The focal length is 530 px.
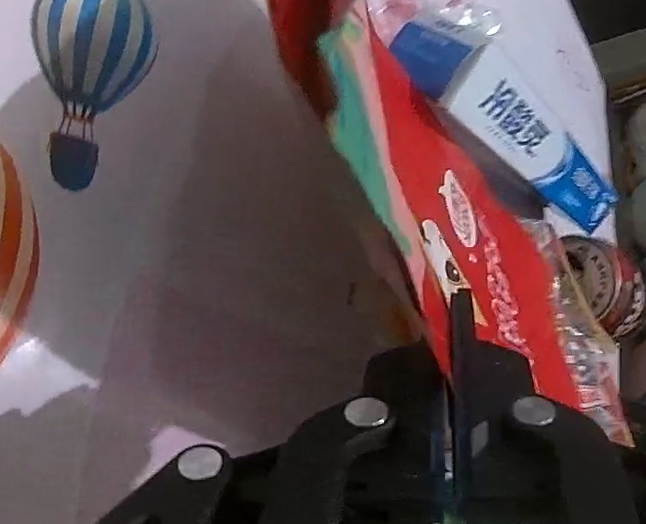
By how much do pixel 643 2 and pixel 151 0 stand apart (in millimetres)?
1451

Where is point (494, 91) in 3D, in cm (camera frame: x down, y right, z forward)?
(-6.6, 6.5, 18.9)

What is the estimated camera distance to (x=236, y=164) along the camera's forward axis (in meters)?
0.163

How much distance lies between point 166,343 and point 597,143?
1.618 ft

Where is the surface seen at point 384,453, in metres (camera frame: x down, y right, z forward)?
(0.032, 0.009, 0.083)

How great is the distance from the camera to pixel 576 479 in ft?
0.209

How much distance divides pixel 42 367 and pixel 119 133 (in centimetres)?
6.4

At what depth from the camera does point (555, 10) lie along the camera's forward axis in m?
0.446

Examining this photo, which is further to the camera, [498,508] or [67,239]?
[67,239]

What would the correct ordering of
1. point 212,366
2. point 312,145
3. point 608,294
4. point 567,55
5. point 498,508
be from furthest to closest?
point 567,55
point 608,294
point 312,145
point 212,366
point 498,508

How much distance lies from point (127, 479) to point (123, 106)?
0.321ft

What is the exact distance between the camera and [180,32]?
148mm

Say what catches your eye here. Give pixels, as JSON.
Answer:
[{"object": "red snack bag", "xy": [438, 189]}]

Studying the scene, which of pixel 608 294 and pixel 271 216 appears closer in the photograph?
pixel 271 216

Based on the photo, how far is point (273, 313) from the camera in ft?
0.553

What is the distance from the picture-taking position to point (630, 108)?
101.9cm

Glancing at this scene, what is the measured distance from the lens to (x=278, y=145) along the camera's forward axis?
0.176m

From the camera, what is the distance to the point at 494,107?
7.69 inches
